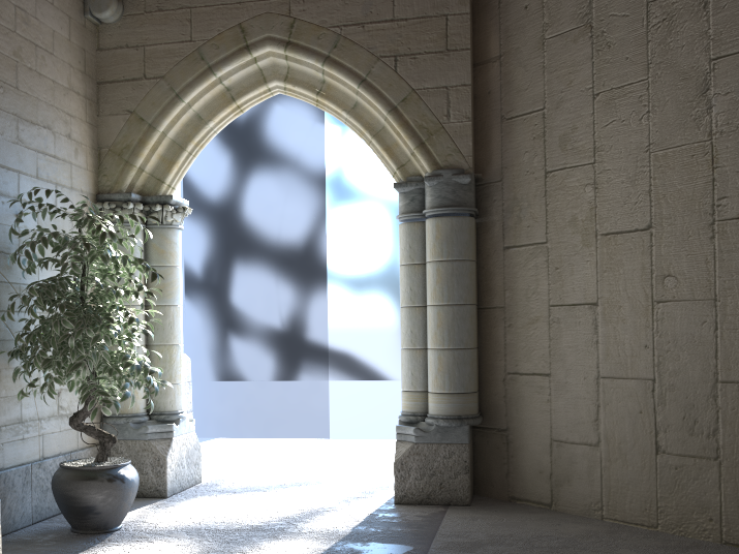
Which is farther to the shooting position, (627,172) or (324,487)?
(324,487)

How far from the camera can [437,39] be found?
496 centimetres

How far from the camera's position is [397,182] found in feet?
17.0

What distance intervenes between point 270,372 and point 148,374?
9.39 feet

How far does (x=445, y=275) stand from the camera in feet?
15.9

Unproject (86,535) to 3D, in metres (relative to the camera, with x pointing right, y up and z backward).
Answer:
(-1.30, -1.19, -4.06)

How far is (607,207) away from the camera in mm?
4440

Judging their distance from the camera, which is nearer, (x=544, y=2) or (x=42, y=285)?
(x=42, y=285)

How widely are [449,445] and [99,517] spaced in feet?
5.96

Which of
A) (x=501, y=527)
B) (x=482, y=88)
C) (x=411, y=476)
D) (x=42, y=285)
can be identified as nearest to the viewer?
(x=42, y=285)

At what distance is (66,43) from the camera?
4.92m

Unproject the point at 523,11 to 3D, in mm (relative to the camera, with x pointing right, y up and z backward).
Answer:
(793, 1370, -4924)

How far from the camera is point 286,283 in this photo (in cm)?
694

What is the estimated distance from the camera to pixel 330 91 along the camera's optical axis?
17.1 feet

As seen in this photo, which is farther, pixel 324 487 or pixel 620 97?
pixel 324 487

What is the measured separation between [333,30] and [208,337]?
9.38 ft

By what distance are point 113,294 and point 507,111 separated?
7.51 ft

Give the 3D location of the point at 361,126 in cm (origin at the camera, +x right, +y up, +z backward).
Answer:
(-5, 83, -516)

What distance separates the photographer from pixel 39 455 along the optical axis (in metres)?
4.44

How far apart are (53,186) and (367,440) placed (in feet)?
13.0

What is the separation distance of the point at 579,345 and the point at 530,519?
2.88 feet

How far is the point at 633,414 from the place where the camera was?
427cm

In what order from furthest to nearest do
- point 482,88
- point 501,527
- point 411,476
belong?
1. point 482,88
2. point 411,476
3. point 501,527
